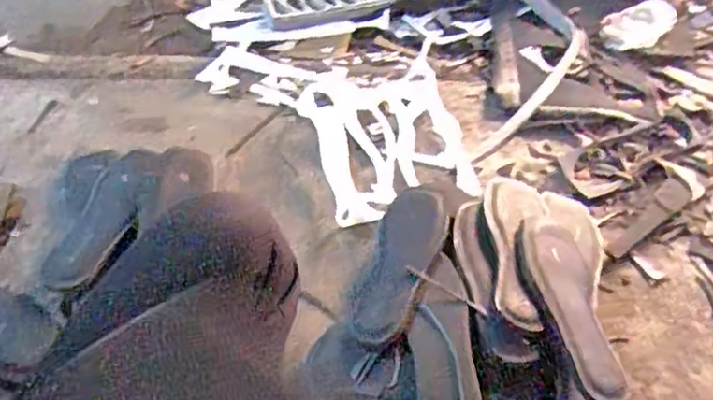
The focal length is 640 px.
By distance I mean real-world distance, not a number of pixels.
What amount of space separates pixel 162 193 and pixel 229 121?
0.671 feet

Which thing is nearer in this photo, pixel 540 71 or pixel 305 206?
pixel 305 206

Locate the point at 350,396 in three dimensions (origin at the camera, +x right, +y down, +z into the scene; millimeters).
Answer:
(-7, 222, 722)

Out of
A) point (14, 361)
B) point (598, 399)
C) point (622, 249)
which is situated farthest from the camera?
point (622, 249)

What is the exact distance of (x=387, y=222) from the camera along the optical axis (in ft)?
2.843

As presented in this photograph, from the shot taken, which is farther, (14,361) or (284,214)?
(284,214)

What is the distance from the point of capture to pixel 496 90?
1.126 metres

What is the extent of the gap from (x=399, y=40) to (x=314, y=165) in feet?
1.267

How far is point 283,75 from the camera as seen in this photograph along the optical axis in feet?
3.706

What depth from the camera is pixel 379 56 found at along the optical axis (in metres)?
1.197

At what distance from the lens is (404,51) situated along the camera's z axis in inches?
47.62

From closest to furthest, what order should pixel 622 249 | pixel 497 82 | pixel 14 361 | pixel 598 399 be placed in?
pixel 598 399
pixel 14 361
pixel 622 249
pixel 497 82

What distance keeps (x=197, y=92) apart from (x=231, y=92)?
6.1 centimetres

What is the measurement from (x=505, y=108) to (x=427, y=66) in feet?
0.540

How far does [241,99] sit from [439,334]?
1.781 feet

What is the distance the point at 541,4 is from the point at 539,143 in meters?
0.398

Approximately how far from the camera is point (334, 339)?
2.496ft

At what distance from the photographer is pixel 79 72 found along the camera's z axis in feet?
3.468

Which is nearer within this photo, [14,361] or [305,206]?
[14,361]

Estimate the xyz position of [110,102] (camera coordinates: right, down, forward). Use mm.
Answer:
(-395, -157, 1031)

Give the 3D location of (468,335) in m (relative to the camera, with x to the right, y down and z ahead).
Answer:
(0.126, 0.152, 0.720)

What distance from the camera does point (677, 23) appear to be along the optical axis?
1.282m

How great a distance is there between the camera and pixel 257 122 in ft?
3.457
